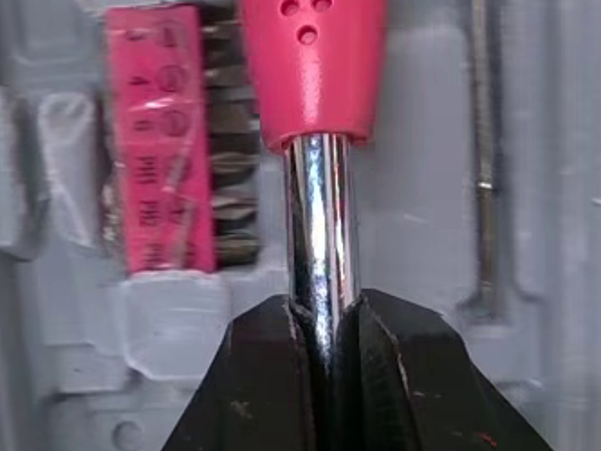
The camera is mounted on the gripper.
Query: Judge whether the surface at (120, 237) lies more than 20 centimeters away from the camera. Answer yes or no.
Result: No.
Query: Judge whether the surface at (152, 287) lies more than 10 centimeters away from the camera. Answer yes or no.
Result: Yes.
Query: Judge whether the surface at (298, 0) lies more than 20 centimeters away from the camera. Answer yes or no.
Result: No.
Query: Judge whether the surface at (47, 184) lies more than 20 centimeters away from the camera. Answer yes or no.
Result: No.
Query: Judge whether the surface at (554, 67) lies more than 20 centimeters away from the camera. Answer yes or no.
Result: No.
